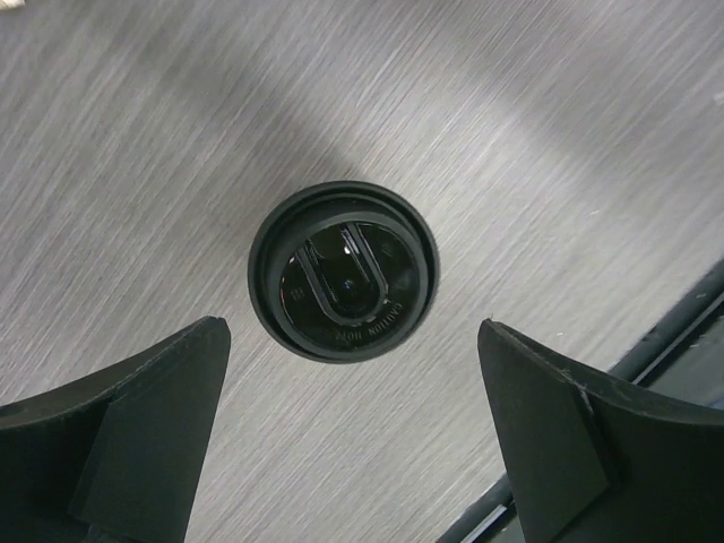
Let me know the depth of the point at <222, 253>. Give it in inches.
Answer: I'd estimate 11.3 in.
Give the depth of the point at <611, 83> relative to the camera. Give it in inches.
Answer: Depth: 11.3 in.
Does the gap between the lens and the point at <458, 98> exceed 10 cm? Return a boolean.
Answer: true
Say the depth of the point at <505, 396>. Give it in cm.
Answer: Depth: 12.5 cm.
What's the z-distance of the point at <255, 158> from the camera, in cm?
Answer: Somewhere near 27.4 cm.
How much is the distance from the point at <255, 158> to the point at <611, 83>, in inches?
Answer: Around 9.3 in.
